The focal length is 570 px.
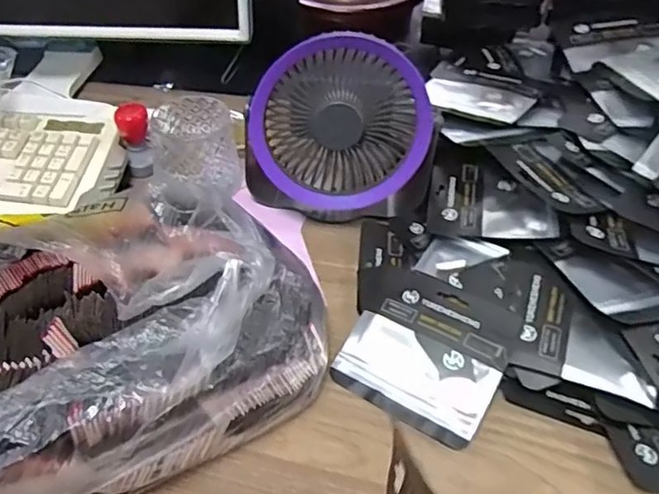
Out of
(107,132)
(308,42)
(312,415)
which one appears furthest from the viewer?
(107,132)

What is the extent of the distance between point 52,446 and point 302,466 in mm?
171

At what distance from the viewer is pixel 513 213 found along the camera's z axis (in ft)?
1.68

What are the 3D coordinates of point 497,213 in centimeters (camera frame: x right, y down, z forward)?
(13.2, -2.9, 51.1)

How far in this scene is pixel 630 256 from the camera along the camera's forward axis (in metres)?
0.45

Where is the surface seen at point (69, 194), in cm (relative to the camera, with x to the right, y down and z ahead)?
(-25.5, -5.1, 51.6)

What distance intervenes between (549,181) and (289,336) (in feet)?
0.91

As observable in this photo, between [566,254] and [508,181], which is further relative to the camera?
[508,181]

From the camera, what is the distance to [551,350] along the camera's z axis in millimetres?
437

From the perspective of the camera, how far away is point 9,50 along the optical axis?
617 millimetres

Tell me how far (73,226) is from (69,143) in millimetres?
222

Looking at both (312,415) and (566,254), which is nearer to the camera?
(312,415)

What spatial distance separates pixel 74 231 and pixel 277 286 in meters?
0.14

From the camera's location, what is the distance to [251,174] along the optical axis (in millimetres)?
542

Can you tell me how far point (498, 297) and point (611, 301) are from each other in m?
0.07

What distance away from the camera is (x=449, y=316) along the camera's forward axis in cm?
45.7

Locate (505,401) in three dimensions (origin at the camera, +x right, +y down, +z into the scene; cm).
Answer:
(11.8, 10.9, 44.4)

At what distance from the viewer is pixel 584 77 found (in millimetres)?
598

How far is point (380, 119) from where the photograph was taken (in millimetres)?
513

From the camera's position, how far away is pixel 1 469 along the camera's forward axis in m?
0.28

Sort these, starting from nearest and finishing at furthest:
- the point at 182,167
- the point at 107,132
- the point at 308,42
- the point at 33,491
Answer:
the point at 33,491 < the point at 308,42 < the point at 182,167 < the point at 107,132

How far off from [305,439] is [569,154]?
32.1 centimetres

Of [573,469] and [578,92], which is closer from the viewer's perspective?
[573,469]
